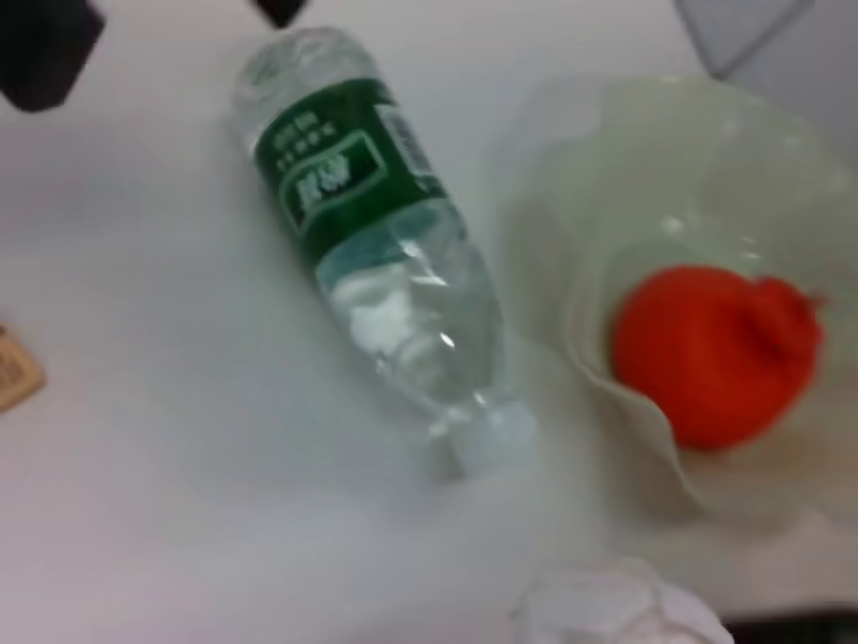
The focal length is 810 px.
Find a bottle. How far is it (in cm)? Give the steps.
Pixel: (373, 220)
Opposite edges: (272, 43), (503, 455)
Apparent span = √((503 − 272)² + (455 − 43)²) = 472 px
Real span ≈ 17.2 cm
Depth = focal length × real span / apparent span = 810 × 17.2 / 472 = 29.5 cm
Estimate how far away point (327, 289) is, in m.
0.298
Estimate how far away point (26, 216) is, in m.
0.292
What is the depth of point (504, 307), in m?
0.364
